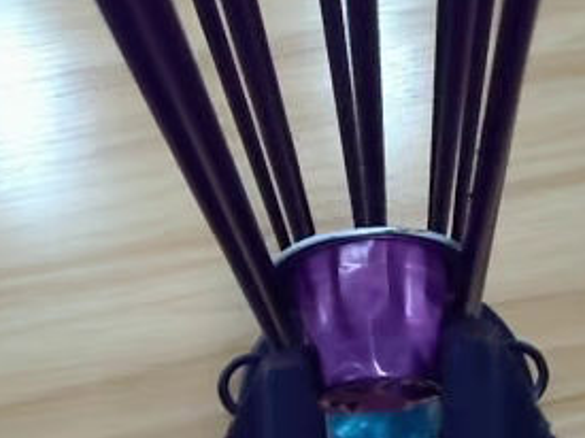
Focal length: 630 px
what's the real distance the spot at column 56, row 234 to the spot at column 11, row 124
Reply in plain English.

Going straight from the spot at column 56, row 234 to the spot at column 11, row 124 covers 7.0 centimetres.

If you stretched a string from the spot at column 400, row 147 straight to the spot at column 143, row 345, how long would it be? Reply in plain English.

Measured in 3D, the distance from the spot at column 400, row 147 to the spot at column 143, row 345 is 14.1 centimetres.

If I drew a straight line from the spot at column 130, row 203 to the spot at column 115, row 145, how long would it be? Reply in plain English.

Measured in 3D, the distance from the spot at column 130, row 203 to the spot at column 115, row 145 is 3.4 centimetres.

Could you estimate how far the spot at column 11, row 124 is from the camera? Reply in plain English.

The z-distance from the camera to the spot at column 11, row 124 is 33.7 centimetres.

